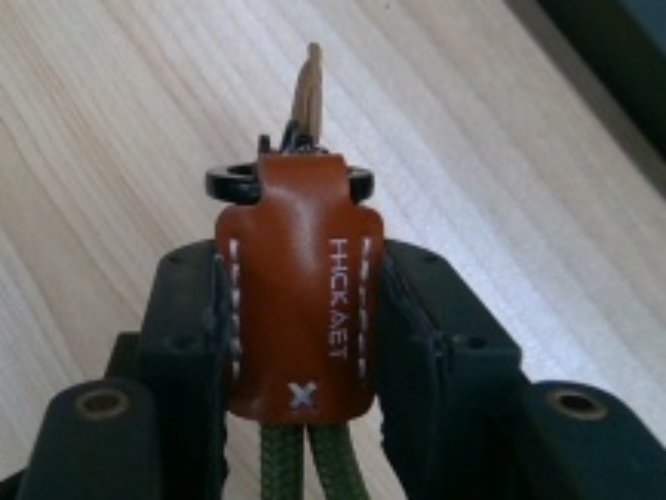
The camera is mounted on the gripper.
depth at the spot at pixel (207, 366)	0.071 m
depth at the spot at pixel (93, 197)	0.197 m
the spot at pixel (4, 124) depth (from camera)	0.199 m
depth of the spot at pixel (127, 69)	0.204 m
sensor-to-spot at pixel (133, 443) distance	0.061 m
